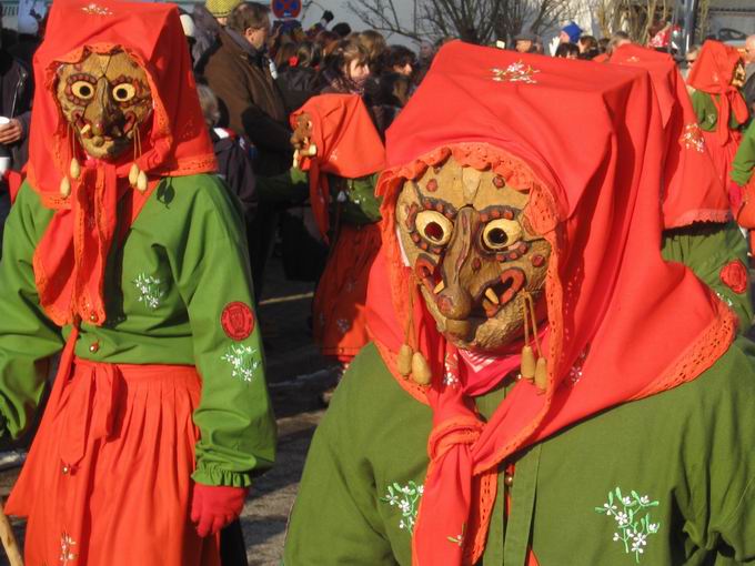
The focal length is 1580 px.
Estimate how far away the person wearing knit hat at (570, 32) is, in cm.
2010.9
